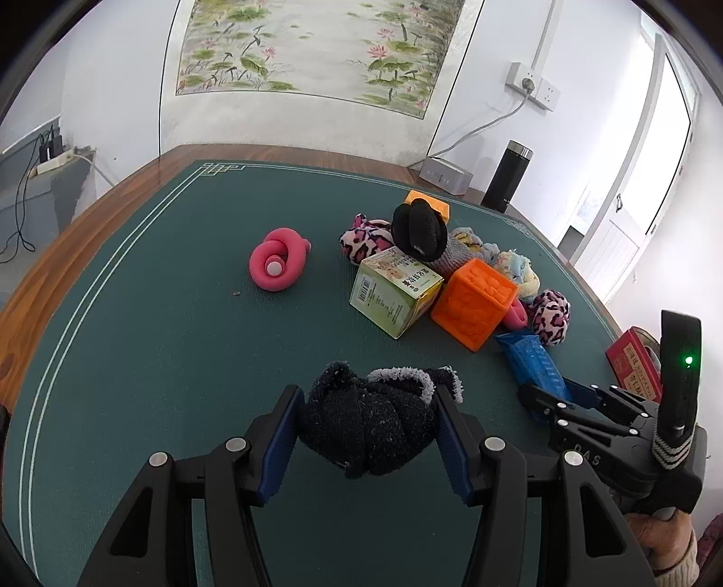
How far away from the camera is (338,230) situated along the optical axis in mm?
312

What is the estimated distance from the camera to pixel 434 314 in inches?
9.29

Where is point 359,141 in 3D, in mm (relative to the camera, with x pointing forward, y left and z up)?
(605, 17, 449)

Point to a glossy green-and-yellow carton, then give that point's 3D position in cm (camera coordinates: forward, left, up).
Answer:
[394, 291], at (19.4, -2.0, 1.9)

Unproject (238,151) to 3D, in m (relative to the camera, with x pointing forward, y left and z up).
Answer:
(0.491, 0.282, 0.371)

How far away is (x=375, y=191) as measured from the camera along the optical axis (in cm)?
44.4

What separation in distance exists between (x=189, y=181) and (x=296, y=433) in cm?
43.0

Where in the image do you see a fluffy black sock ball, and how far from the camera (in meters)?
(368, 427), 0.090 meters

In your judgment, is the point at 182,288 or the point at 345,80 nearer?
the point at 182,288

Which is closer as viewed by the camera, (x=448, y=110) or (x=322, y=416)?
(x=322, y=416)

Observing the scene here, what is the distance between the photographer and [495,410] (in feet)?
0.620

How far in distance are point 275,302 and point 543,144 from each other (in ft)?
3.017

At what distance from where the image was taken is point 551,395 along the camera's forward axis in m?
0.170

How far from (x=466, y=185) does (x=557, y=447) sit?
24.88 inches

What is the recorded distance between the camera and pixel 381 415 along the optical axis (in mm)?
92

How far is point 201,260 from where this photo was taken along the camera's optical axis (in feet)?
0.724

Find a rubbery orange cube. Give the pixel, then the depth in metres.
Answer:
(472, 305), 0.209 metres

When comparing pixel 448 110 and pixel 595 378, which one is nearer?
pixel 595 378

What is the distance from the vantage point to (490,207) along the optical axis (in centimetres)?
63.1

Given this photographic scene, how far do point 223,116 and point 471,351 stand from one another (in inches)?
28.88

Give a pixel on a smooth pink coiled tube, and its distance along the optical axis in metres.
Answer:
[278,266], 0.199 metres
